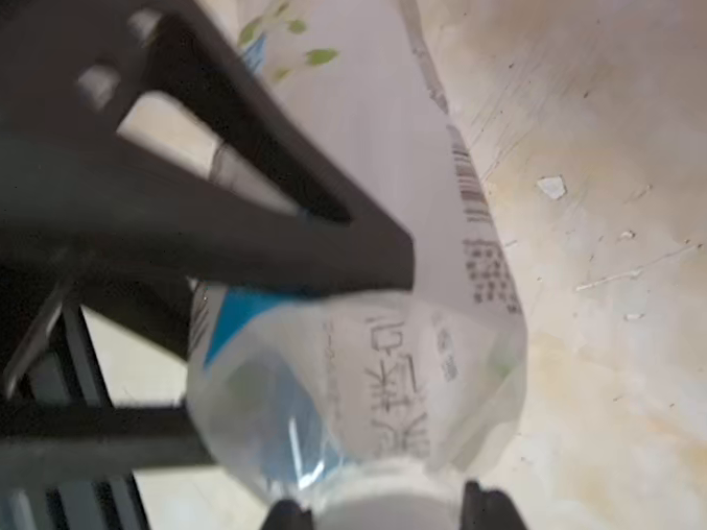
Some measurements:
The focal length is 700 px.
Question: How far away does pixel (22, 26) sit from the point where this was shot?
Answer: The camera is 10.0 centimetres from pixel (22, 26).

Question: 8.1 centimetres — is pixel (190, 178) closer than that to the camera?
Answer: no

Question: I need to know: is pixel (118, 66) nearer the camera than pixel (443, 195) is?
Answer: yes

